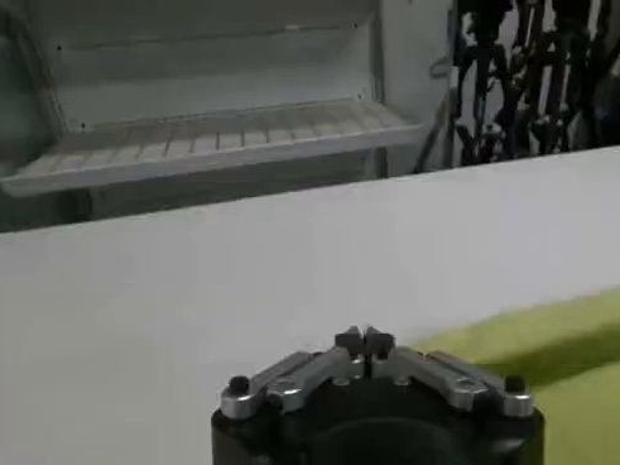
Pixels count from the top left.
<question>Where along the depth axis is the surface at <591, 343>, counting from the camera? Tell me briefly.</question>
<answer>The surface at <591, 343> sits about 0.252 meters away.</answer>
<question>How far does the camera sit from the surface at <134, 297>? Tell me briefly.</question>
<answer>Somewhere near 0.348 meters.</answer>
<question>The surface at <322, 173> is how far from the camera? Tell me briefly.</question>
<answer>Depth: 1.344 meters.</answer>
